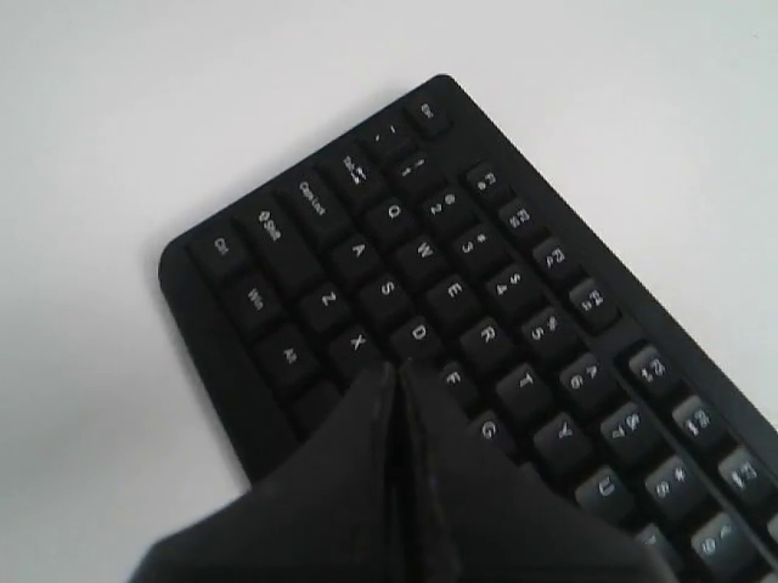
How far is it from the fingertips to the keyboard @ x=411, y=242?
Close to 0.105 meters.
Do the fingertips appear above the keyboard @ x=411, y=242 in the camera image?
No.
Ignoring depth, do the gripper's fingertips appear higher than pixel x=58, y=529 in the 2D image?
Yes.
